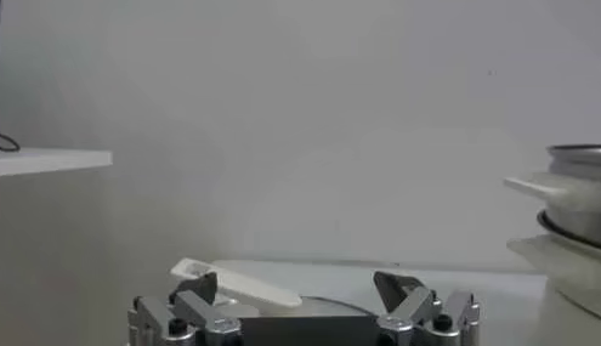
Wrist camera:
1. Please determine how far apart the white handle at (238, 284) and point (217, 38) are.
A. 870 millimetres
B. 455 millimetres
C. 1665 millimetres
B
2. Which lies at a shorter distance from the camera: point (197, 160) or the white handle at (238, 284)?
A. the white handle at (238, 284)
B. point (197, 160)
A
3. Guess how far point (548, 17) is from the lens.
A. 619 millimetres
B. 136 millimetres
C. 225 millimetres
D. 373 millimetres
A
